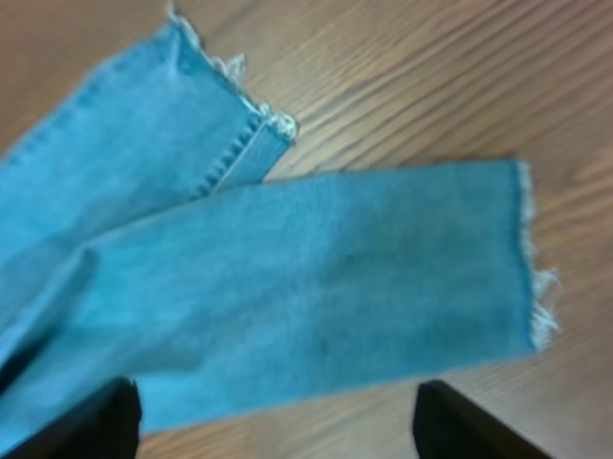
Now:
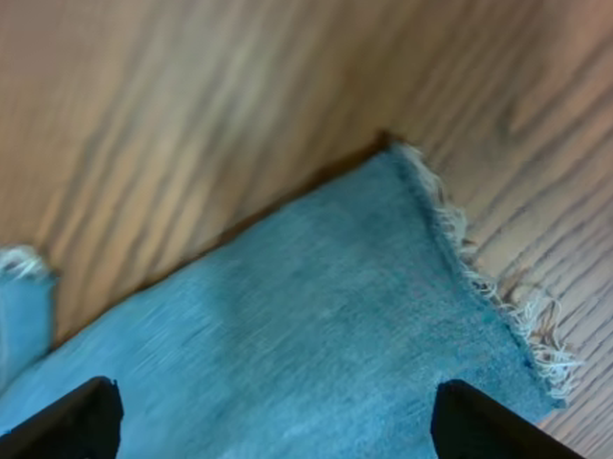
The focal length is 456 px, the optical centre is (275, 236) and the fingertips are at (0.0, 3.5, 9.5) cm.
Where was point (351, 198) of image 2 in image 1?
[483, 175]
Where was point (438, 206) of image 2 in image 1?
[526, 198]
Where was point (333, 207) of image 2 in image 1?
[471, 175]
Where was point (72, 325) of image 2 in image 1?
[280, 175]
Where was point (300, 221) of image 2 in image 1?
[451, 174]
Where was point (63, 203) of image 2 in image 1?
[325, 105]
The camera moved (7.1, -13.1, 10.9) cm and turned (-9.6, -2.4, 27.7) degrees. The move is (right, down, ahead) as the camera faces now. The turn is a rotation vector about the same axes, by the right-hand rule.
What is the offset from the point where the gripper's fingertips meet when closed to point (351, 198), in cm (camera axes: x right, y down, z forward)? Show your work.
Same point in image 1: (483, 175)
Lens distortion: small
With the camera's turn undone = (483, 175) rotated by (9.6, 2.4, -27.7) degrees = (443, -8)
Parallax in y = -8 − 198 = -206 px
Pixels from centre = -8 − 236 = -244 px
Depth = (focal length × move down − pixels from centre × move ahead) / parallax = (456 × (-13.1) − (-244) × 10.9) / (-206) = (-5973.6 − (-2659.6)) / (-206) = -3314 / (-206) = 16.1 cm
Right of the camera = (x − centre x) × depth / focal length = (351 − 275) × 16.1 / 456 = 2.7 cm
Down from the camera = (y − centre y) × depth / focal length = (198 − 236) × 16.1 / 456 = -1.3 cm
From the fingertips = (right, down, depth) − fingertips = (2.7, -1.3, 16.1) − (0.0, 3.5, 9.5) = (2.7, -4.8, 6.6) cm
Would closing now pinch that exact spot? no
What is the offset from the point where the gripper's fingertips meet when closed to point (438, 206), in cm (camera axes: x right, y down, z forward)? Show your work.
Same point in image 1: (526, 198)
Lens distortion: small
With the camera's turn undone = (526, 198) rotated by (9.6, 2.4, -27.7) degrees = (495, -7)
Parallax in y = -7 − 206 = -213 px
Pixels from centre = -7 − 236 = -243 px
Depth = (focal length × move down − pixels from centre × move ahead) / parallax = (456 × (-13.1) − (-243) × 10.9) / (-213) = (-5973.6 − (-2648.7)) / (-213) = -3324.9 / (-213) = 15.6 cm
Right of the camera = (x − centre x) × depth / focal length = (438 − 275) × 15.6 / 456 = 5.6 cm
Down from the camera = (y − centre y) × depth / focal length = (206 − 236) × 15.6 / 456 = -1.0 cm
From the fingertips = (right, down, depth) − fingertips = (5.6, -1.0, 15.6) − (0.0, 3.5, 9.5) = (5.6, -4.5, 6.1) cm
Would closing now pinch that exact spot? no
